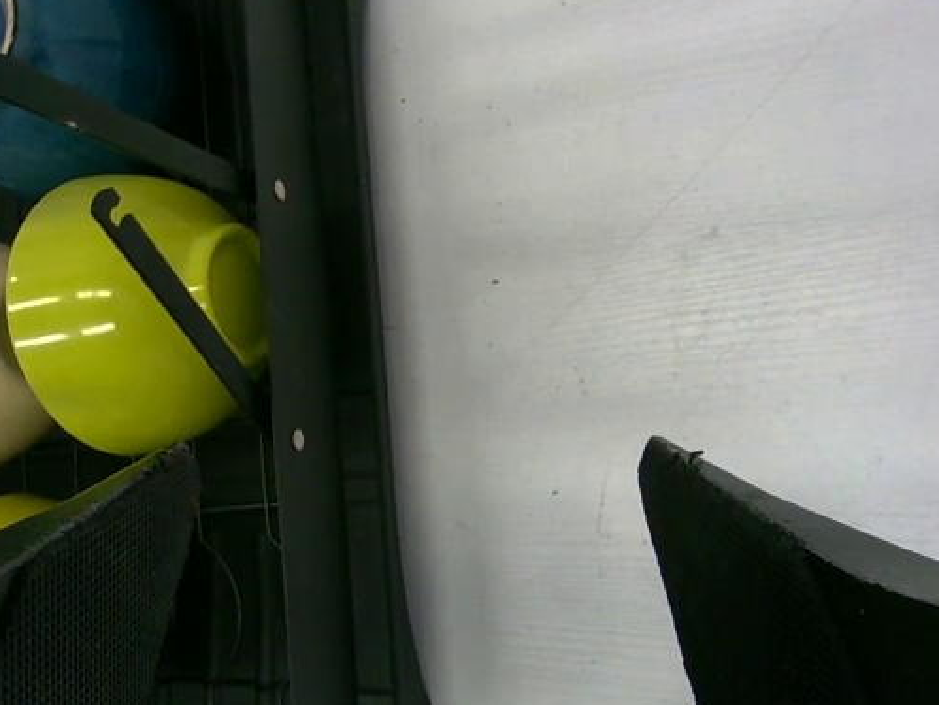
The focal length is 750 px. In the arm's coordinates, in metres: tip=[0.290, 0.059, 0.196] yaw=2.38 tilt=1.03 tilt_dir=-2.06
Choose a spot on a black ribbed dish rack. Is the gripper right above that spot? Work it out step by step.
Black ribbed dish rack: at (295, 568)
Going straight down, the gripper lands at: (600, 427)
Gap right in the picture ≈ -0.085 m
Gap up in the picture ≈ -0.047 m
Picture right, in the arm's axes = (cos(yaw), sin(yaw)) = (cos(2.38), sin(2.38)) = (-0.724, 0.690)
Picture up, in the arm's axes = (-sin(yaw), cos(yaw)) = (-0.690, -0.724)
Move = gap right * picture right + gap up * picture up = -0.085 * (-0.724, 0.690) + (-0.047) * (-0.690, -0.724) = (0.094, -0.025) m
Target = tip + move = (0.290, 0.059) + (0.094, -0.025) = (0.384, 0.034) m
Distance to move = sqrt(0.094^2 + (-0.025)^2) = 0.097 m
Lined up (within 0.02 m)? 0.097 >= 0.02, so no
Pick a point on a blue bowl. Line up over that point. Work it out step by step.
Blue bowl: at (65, 12)
Going straight down, the gripper lands at: (600, 427)
Gap right in the picture ≈ -0.189 m
Gap up in the picture ≈ 0.169 m
Picture right, in the arm's axes = (cos(yaw), sin(yaw)) = (cos(2.38), sin(2.38)) = (-0.724, 0.690)
Picture up, in the arm's axes = (-sin(yaw), cos(yaw)) = (-0.690, -0.724)
Move = gap right * picture right + gap up * picture up = -0.189 * (-0.724, 0.690) + 0.169 * (-0.690, -0.724) = (0.020, -0.253) m
Target = tip + move = (0.290, 0.059) + (0.020, -0.253) = (0.310, -0.194) m
Distance to move = sqrt(0.020^2 + (-0.253)^2) = 0.254 m
Already lined up (within 0.02 m)? 0.254 >= 0.02, so no
